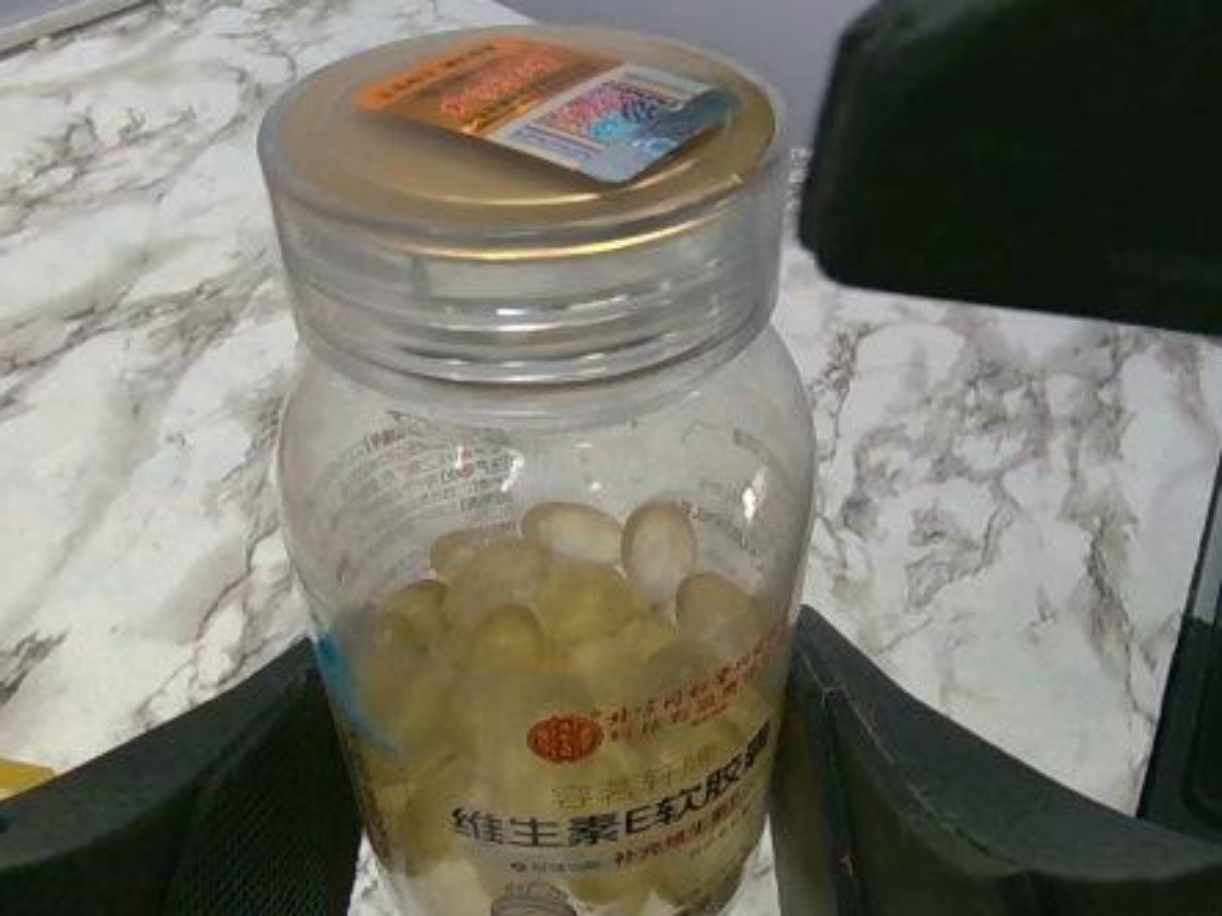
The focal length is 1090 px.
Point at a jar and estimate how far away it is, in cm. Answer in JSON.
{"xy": [544, 437], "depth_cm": 7.8}
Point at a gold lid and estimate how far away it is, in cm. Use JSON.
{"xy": [459, 197], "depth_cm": 6.8}
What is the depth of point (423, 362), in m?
0.073
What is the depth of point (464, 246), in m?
0.067
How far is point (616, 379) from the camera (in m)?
0.075
